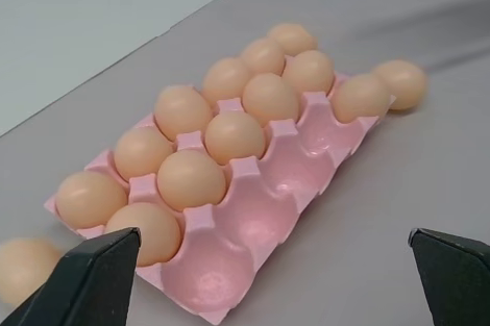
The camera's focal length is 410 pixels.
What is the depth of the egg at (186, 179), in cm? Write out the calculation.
Physical span ≈ 4.0 cm
Edge pixels: (157, 185), (223, 172)
Span in pixels = √((223 − 157)² + (185 − 172)²) = 67 px
Distance = focal length × physical span ÷ span in pixels = 410 × 4.0 ÷ 67 = 24.5 cm
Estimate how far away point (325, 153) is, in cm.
26.1
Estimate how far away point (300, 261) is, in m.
0.246
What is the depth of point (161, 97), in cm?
28.2
